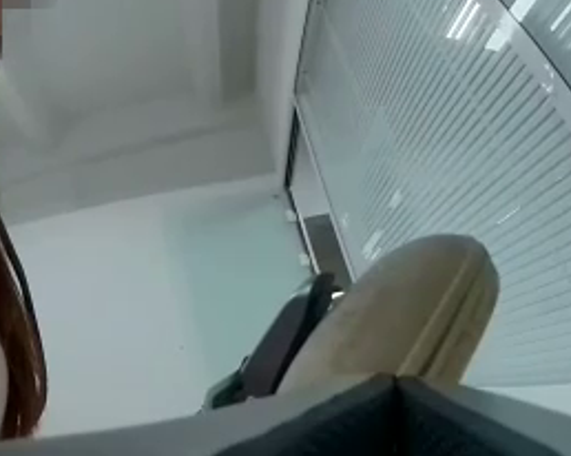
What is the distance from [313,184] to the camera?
7.578 feet

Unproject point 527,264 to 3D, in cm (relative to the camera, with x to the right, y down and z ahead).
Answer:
(41.0, 7.1, 47.1)

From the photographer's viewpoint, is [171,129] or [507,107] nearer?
[507,107]

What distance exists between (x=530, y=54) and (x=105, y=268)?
258.8 cm

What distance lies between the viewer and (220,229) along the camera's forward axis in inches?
96.52

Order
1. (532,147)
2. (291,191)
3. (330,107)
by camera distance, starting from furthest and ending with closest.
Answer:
(291,191)
(330,107)
(532,147)

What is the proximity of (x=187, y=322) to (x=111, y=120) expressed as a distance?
1.92 m

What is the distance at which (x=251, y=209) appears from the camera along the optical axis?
8.260ft

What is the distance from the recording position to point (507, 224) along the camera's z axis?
502mm

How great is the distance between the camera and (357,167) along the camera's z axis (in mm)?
1135

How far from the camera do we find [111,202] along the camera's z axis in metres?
2.61

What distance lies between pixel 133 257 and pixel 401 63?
2.18 metres

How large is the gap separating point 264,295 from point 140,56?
2.07 meters

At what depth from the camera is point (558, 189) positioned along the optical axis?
377mm

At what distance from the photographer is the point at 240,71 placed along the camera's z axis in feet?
9.48

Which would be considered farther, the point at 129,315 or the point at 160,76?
the point at 160,76

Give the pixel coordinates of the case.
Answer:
(419, 297)

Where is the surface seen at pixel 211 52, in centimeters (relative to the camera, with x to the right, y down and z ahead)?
(-63.8, -134.7, 251.7)
